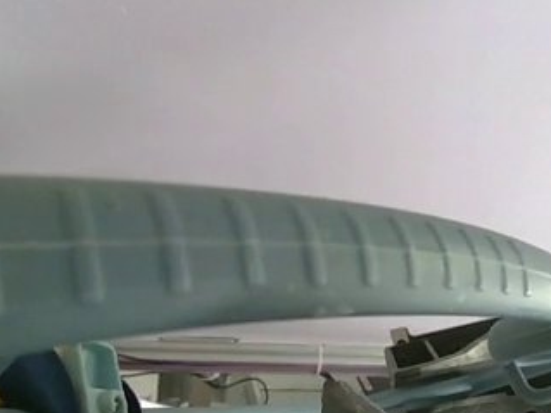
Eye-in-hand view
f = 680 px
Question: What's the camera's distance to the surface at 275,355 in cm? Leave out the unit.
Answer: 91.2

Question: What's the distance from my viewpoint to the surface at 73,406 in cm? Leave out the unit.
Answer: 11.1

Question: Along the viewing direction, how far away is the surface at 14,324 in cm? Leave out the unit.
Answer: 5.7

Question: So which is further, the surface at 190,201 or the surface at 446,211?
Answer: surface at 446,211

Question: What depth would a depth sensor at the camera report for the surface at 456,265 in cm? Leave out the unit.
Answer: 9.4

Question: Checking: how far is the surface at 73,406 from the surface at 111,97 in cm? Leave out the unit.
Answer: 59.7

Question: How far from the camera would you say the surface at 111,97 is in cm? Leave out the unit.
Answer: 67.6

